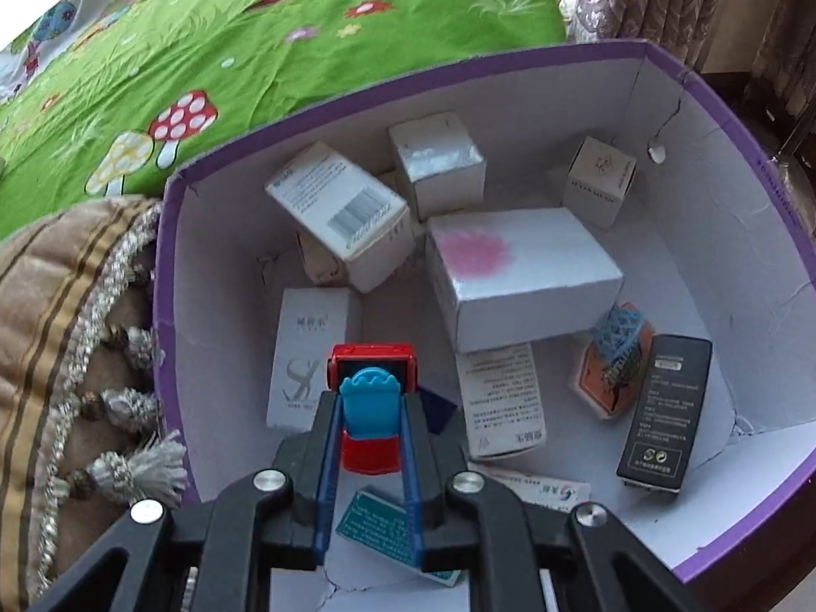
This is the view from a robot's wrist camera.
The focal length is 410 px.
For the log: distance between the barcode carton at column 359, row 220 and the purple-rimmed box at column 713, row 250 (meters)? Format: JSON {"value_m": 0.220}
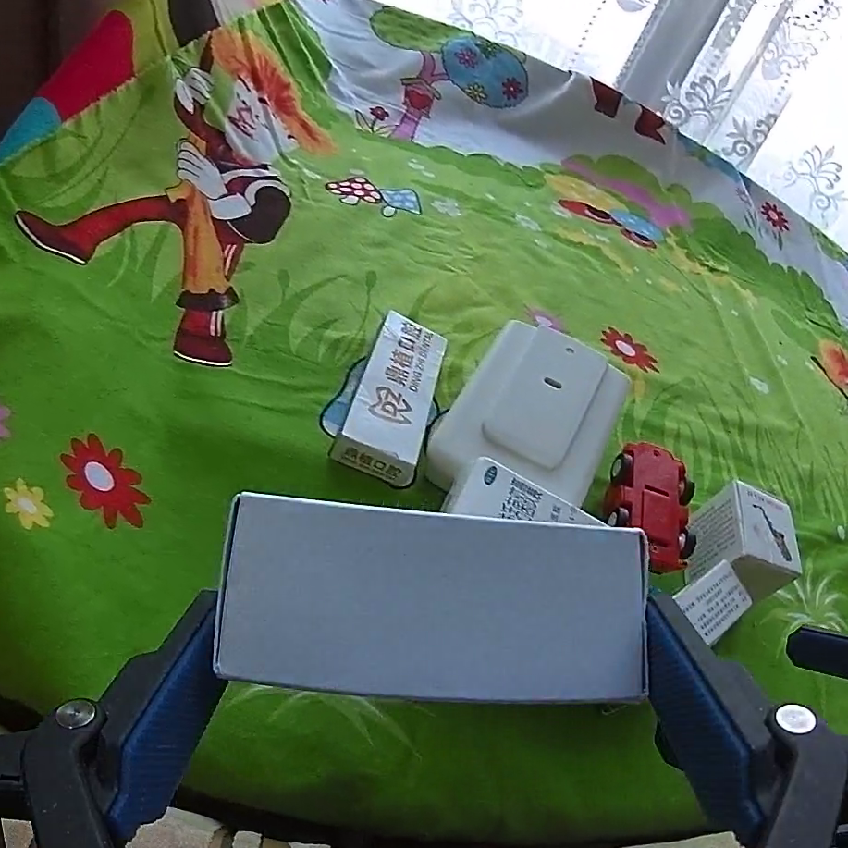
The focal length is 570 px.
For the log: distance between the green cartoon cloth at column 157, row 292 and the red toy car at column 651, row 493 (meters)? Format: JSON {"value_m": 0.231}
